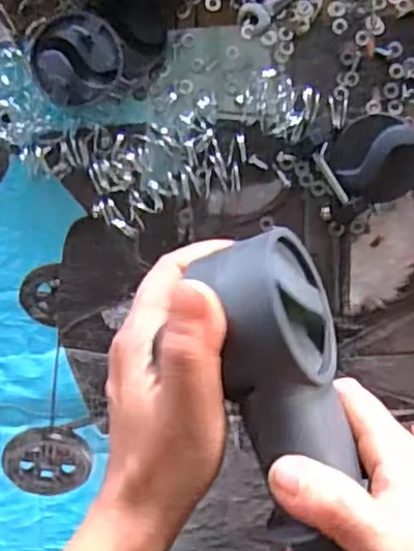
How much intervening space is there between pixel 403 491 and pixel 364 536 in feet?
0.12

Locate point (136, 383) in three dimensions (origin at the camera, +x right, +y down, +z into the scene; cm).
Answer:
(-2.8, 4.4, 27.9)

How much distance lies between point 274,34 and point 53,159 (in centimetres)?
16.9

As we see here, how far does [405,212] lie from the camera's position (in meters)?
0.46

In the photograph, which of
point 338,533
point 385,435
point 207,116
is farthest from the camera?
point 207,116

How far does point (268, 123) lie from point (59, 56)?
0.14 m

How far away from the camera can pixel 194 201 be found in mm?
461

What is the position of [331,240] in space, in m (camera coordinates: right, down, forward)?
(0.084, -0.024, 0.458)

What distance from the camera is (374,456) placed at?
28.5 centimetres

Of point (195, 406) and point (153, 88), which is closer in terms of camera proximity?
point (195, 406)

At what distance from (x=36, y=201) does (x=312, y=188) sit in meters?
0.18

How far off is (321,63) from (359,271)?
14.3 centimetres

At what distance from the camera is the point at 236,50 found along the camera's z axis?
46.3 cm

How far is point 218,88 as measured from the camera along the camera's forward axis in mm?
461

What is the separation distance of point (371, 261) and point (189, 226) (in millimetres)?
125

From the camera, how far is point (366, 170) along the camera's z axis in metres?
0.44

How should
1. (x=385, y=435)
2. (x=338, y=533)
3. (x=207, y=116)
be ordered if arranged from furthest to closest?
(x=207, y=116) → (x=385, y=435) → (x=338, y=533)

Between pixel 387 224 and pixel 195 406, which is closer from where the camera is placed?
pixel 195 406

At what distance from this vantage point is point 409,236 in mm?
455

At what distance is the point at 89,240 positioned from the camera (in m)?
0.47

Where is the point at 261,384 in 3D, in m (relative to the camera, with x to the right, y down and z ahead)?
(0.021, 0.043, 0.266)

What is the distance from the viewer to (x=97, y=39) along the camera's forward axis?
0.43 metres

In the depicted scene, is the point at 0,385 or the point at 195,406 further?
the point at 0,385
